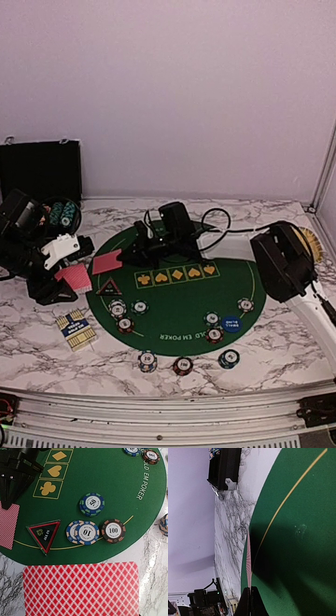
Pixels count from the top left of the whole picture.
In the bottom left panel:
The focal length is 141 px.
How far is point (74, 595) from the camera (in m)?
0.07
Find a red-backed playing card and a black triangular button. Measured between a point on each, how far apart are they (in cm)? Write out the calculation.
Red-backed playing card: pixel (81, 601), depth ≈ 6.8 cm
Black triangular button: pixel (44, 533), depth ≈ 24.6 cm
Gap in the image plane ≈ 8.1 cm
Depth gap = 24.6 − 6.8 = 17.8 cm
Distance = √(gap in the image plane² + depth gap²) = √(8.1² + 17.8²) = 19.6 cm
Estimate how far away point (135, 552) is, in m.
0.23
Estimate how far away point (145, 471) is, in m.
0.25
